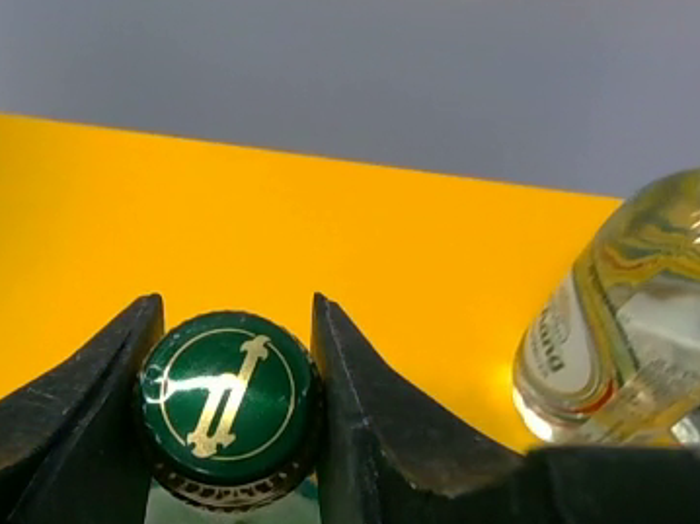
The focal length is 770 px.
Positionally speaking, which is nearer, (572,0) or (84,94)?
(572,0)

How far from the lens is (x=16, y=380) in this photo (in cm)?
29.9

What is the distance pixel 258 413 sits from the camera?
0.088 meters

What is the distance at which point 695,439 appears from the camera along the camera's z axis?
33.1 cm

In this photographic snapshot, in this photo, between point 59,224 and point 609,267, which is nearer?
point 609,267

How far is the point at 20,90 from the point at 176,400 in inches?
19.50

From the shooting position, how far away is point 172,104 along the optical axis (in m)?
0.524

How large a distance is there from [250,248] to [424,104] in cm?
21.1

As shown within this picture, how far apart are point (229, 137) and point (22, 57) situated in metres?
0.153

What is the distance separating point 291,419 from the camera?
0.087 meters

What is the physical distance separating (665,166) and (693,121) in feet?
0.138

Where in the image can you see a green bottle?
[231, 410]

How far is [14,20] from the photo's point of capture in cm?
46.9

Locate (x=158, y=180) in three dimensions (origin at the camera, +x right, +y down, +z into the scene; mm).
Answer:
(-96, -41, 377)

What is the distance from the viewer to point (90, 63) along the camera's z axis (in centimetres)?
49.5

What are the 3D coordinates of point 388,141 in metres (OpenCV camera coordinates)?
(0.027, -0.086, 0.548)

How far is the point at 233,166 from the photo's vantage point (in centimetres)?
39.2

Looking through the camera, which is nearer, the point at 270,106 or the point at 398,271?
the point at 398,271
